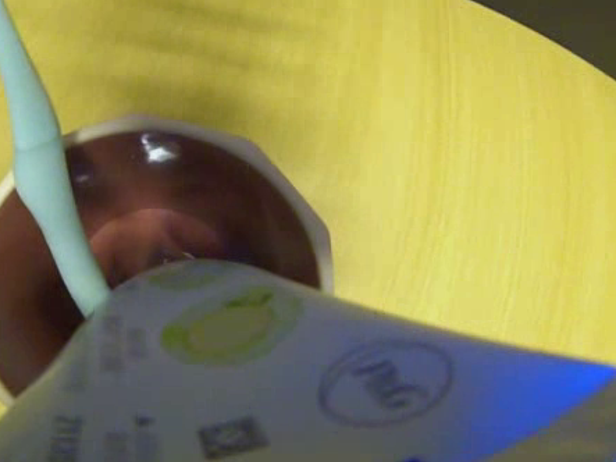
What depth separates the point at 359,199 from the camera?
0.793 ft

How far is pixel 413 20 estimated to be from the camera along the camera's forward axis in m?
0.290

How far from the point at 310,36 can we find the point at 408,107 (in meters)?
0.078

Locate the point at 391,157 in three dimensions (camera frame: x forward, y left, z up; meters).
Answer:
(0.254, -0.050, 0.045)

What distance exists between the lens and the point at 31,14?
22.2cm

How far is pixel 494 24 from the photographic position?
12.24 inches

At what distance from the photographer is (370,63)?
0.881ft

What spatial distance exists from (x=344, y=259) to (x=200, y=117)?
114 mm

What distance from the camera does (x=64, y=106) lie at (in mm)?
214

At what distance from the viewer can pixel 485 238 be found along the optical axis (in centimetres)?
25.5

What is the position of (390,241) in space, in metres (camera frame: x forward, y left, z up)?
(0.241, -0.045, -0.007)

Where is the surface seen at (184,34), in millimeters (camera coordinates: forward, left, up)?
(242, 68, 136)

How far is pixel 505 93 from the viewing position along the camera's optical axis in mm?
294

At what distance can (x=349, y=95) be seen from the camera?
0.258 metres

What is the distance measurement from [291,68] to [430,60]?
10.4 centimetres

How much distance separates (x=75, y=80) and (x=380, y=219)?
19.4 centimetres

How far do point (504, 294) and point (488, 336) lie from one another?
0.092ft
